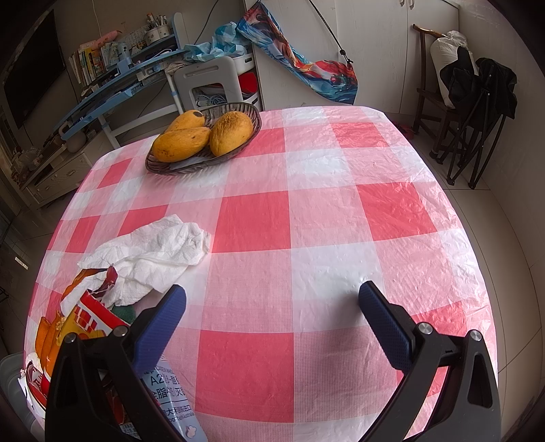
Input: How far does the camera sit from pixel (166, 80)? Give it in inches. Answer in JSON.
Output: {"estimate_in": 35.6}
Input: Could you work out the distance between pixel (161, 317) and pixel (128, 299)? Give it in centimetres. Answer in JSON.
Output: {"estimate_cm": 5.1}
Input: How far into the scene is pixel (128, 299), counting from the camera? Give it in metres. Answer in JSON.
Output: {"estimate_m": 0.106}
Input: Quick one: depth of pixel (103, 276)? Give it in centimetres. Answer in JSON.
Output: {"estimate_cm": 11.1}
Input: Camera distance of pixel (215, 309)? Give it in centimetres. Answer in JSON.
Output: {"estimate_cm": 11.8}
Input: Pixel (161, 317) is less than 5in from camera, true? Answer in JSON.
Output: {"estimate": true}
